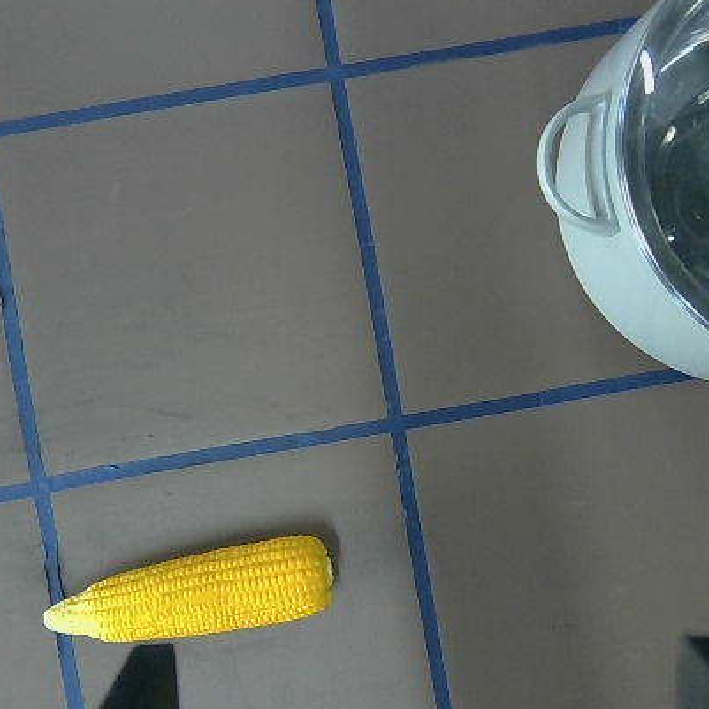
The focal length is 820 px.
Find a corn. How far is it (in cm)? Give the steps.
Pixel: (271, 582)
Edges: (46, 626), (330, 569)
Size in the image = √((330 − 46)² + (626 − 569)²) = 290 px
Physical size ≈ 18.6 cm
Distance = focal length × physical size / size in the image = 820 × 18.6 / 290 = 52.6 cm
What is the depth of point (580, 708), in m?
0.54
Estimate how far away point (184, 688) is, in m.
0.54
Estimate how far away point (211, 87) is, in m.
0.55
